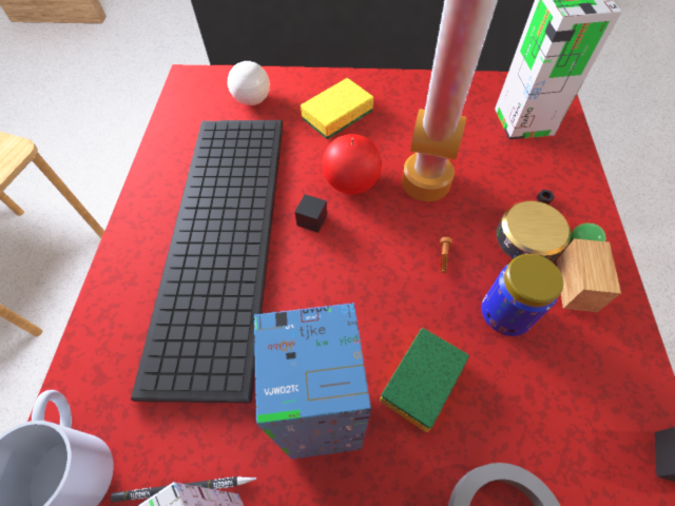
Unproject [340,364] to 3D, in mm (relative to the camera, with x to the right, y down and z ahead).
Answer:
(2, 75, 290)

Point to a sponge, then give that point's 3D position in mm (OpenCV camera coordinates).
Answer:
(336,108), at (-1, -227, 676)

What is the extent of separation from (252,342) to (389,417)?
17.4 centimetres

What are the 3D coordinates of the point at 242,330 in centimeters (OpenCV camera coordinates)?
(-11.1, 9.0, 50.1)

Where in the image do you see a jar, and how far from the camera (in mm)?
(522,294), 432 mm

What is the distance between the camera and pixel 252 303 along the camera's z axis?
20.47 inches

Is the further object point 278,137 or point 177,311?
point 278,137

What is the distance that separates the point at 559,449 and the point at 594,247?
23.2 centimetres

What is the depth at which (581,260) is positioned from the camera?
500 millimetres

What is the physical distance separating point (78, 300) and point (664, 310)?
1625 mm

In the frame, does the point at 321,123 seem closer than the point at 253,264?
No

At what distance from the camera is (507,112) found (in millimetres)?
668

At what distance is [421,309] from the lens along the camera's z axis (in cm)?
52.9

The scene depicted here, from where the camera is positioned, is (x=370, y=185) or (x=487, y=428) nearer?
(x=487, y=428)

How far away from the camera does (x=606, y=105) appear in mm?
1890

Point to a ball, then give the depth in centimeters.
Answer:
(249, 83), 67.3 centimeters

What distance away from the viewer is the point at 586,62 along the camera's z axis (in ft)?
1.860

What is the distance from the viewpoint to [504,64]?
969 mm

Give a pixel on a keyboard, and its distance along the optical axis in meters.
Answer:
[214, 270], 0.543 meters

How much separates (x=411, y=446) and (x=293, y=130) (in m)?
0.491

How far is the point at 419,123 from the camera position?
1.728 ft
